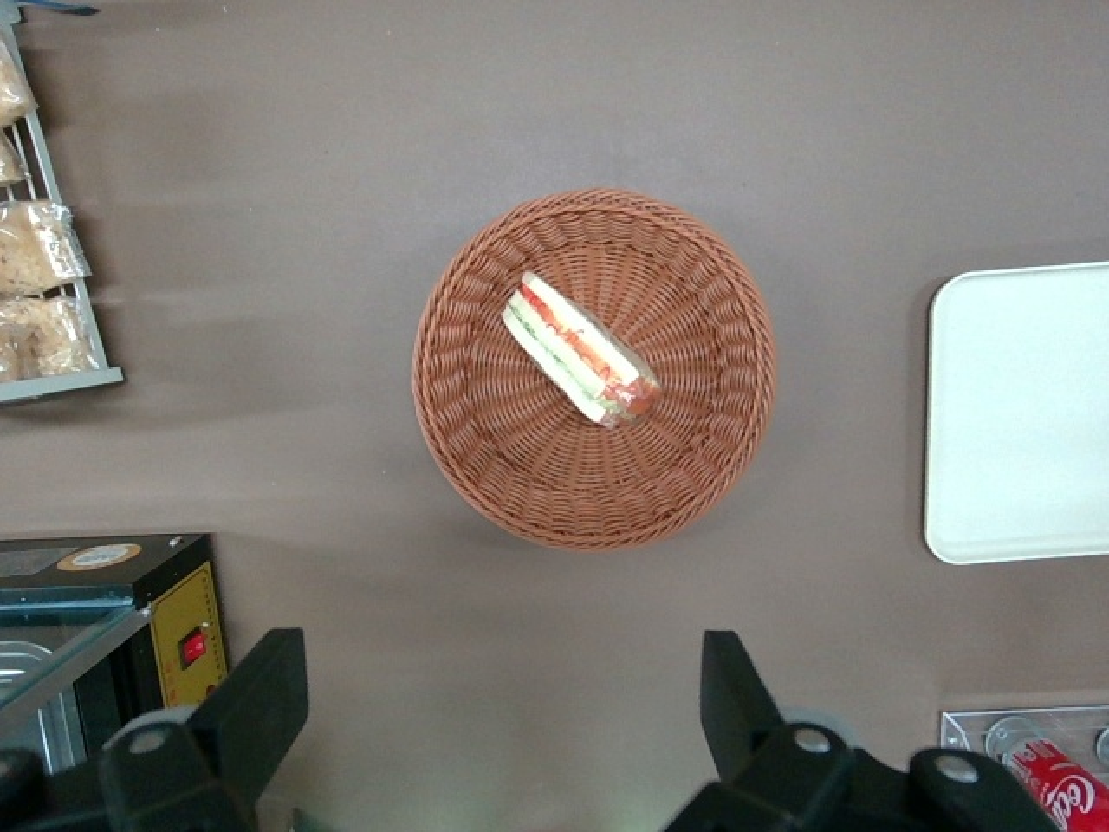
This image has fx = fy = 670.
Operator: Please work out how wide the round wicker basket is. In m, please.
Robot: about 0.290 m
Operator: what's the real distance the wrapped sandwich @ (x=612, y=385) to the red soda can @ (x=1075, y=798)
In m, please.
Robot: about 0.551 m
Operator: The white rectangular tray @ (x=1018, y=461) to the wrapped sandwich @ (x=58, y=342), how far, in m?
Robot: about 0.846 m
